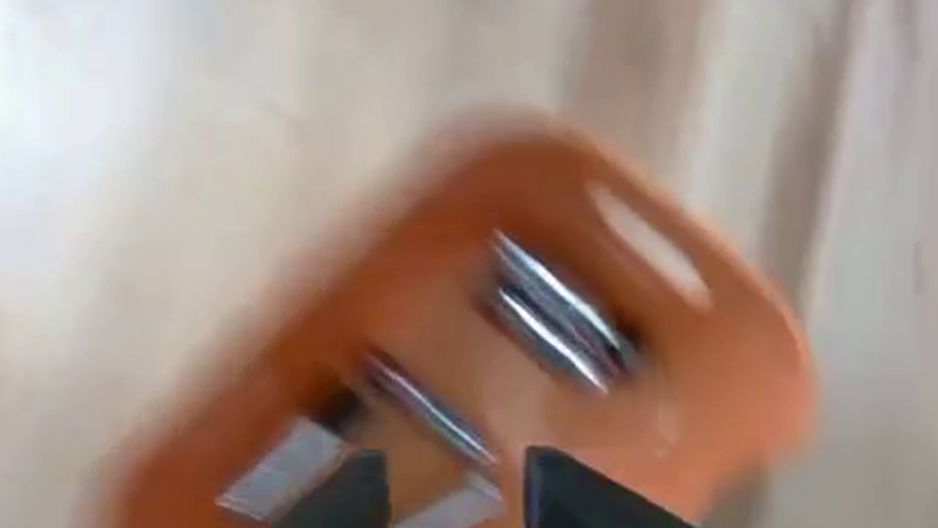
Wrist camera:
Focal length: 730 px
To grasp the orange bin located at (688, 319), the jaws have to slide right.
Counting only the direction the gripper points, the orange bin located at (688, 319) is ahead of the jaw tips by 7.9 cm.
